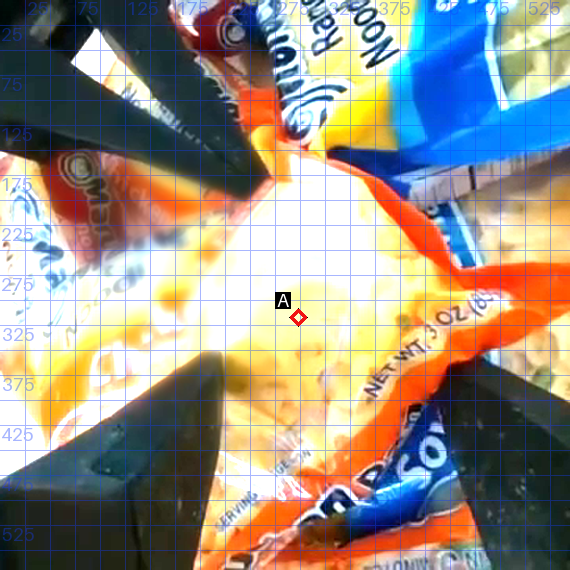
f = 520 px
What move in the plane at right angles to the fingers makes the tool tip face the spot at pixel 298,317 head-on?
Move 0.007 m left and 0.016 m up to align with the spot at pixel 298,317.
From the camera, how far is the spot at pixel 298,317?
0.099 m from the camera.
